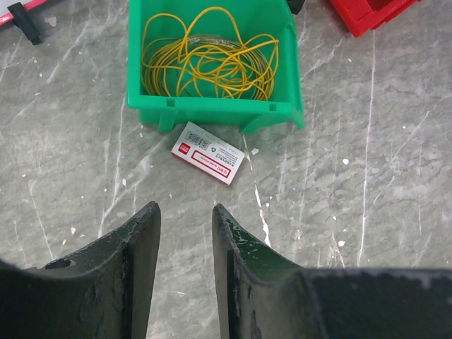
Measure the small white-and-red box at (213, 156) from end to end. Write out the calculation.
Physical span ≈ 6.8 cm
Edge pixels: (179, 137), (237, 169)
Apparent span = sqrt((237 - 179)^2 + (169 - 137)^2) = 66 px
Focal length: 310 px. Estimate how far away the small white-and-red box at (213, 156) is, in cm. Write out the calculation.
Depth = focal length * physical span / apparent span = 310 * 6.8 / 66 = 31.9 cm
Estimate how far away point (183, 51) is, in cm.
32.4
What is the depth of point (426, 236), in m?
0.361
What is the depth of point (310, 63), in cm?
36.9
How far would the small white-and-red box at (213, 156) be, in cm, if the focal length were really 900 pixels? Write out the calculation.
Depth = focal length * physical span / apparent span = 900 * 6.8 / 66 = 92.7 cm
